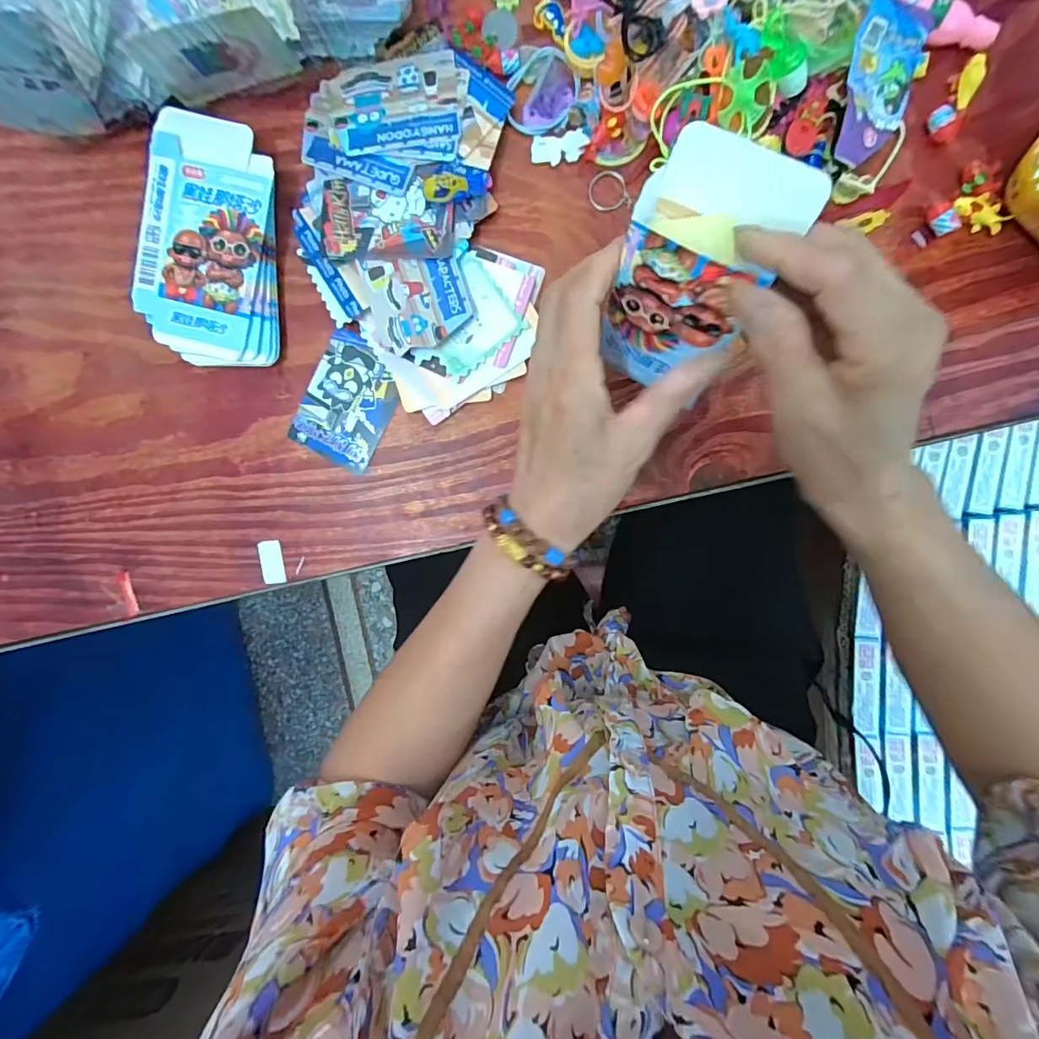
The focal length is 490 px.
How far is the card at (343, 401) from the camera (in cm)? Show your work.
Edges: (365, 340), (312, 451)
Real size ~ 8.7 cm
Size in the image = sqrt((365 - 312)**2 + (451 - 340)**2) = 123 px
Depth = focal length * real size / size in the image = 490 * 8.7 / 123 = 34.7 cm
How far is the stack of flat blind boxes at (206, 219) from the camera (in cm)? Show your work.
Edges: (206, 115), (206, 366)
Real size ~ 17.3 cm
Size in the image = 366 - 115 = 251 px
Depth = focal length * real size / size in the image = 490 * 17.3 / 251 = 33.8 cm
